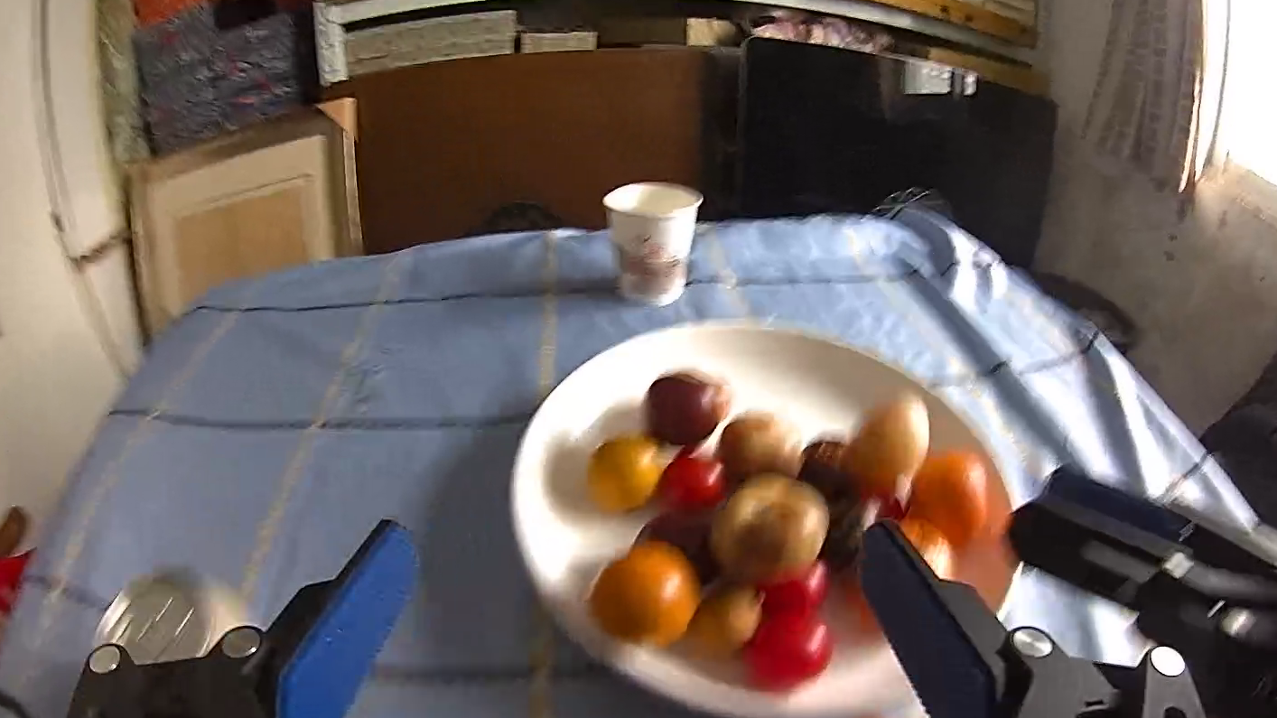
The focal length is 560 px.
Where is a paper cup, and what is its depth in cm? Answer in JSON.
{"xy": [651, 242], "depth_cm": 41.3}
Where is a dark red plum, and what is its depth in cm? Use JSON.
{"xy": [687, 405], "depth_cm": 26.2}
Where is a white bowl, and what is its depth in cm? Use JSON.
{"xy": [789, 358], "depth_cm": 35.1}
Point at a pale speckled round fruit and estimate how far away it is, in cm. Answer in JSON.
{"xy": [890, 434], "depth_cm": 23.4}
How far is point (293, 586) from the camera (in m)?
0.23
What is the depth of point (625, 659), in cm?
17.7
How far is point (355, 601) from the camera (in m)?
0.08
